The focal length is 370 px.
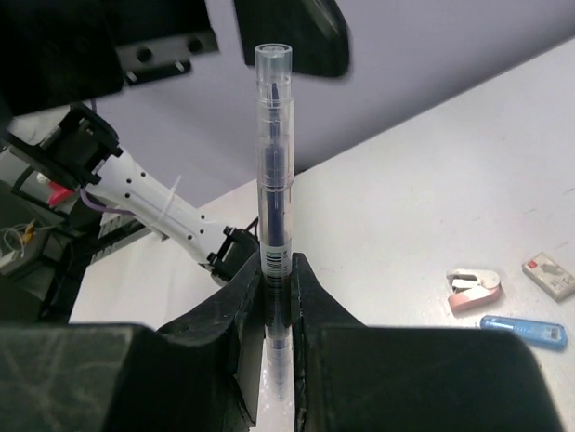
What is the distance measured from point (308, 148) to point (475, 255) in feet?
1.411

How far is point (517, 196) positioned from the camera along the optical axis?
52.4cm

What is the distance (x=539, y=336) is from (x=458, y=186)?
26.0 centimetres

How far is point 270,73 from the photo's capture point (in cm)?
7.9

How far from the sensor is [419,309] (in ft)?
1.637

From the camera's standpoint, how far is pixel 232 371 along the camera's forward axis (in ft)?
0.219

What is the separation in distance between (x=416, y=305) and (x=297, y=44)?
0.471 m

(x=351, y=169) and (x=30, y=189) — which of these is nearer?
(x=351, y=169)

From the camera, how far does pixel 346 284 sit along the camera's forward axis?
58.2 cm

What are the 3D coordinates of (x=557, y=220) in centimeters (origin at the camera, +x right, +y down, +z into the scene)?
(36.1, 0.6, 47.6)

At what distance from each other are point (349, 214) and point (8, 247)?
2629mm

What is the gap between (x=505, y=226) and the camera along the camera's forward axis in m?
0.507

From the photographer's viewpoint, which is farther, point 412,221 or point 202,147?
point 202,147

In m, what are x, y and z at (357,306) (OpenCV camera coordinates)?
(0.105, 0.136, 0.550)

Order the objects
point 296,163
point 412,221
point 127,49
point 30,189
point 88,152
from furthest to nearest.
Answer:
point 30,189 → point 296,163 → point 412,221 → point 88,152 → point 127,49

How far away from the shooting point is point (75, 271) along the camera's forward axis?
2.538 meters

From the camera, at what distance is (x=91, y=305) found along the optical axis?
35.25 inches

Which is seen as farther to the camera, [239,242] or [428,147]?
[428,147]

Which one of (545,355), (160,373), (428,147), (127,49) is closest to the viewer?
(160,373)

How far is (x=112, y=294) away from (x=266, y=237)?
2.922 ft

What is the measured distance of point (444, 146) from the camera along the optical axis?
2.128ft

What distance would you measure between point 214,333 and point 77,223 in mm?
1853

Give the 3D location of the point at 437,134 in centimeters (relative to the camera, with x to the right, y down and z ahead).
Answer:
(28.0, -15.3, 67.5)
